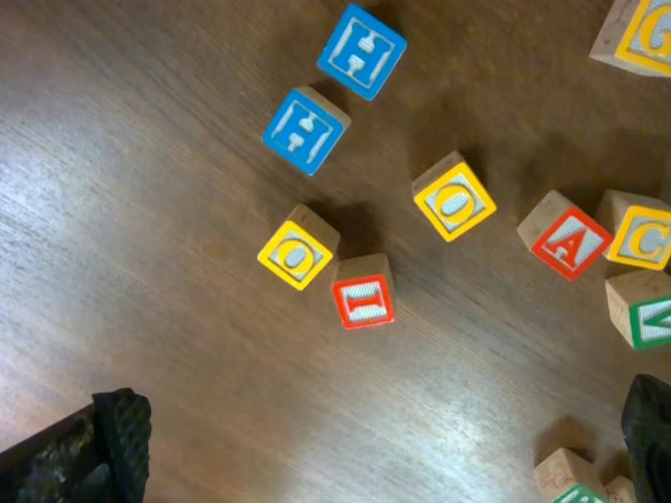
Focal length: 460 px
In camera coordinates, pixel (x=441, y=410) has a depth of 0.305 m.
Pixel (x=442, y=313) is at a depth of 0.276 m.
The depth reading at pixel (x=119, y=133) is 0.263 m.
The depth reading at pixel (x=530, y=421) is 0.298 m.
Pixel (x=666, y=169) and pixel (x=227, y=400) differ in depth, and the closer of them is pixel (x=666, y=169).
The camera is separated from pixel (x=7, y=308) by 0.324 m.
